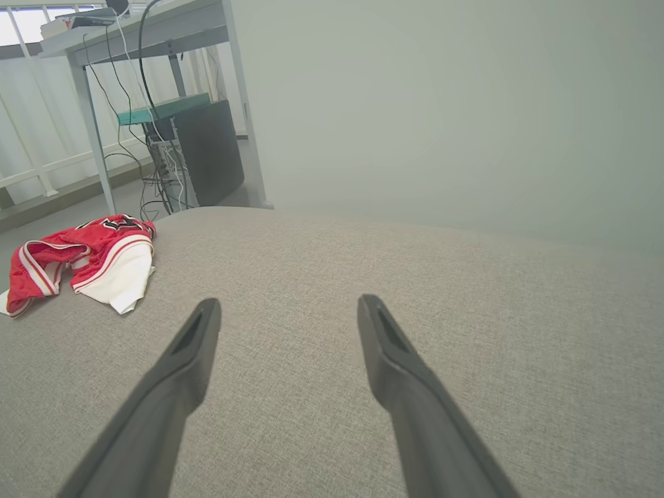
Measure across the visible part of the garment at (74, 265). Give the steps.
Real span ≈ 17.9 cm
Edges: (10, 267), (151, 263)
Apparent span = √((151 − 10)² + (267 − 263)²) = 141 px
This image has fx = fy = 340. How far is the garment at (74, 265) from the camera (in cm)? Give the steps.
Distance from the camera = focal length × real span / apparent span = 340 × 17.9 / 141 = 43.2 cm
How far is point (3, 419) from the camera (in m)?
0.309
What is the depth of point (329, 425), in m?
0.228
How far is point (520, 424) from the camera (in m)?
0.205
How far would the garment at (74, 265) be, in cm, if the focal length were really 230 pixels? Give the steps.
Distance from the camera = focal length × real span / apparent span = 230 × 17.9 / 141 = 29.2 cm
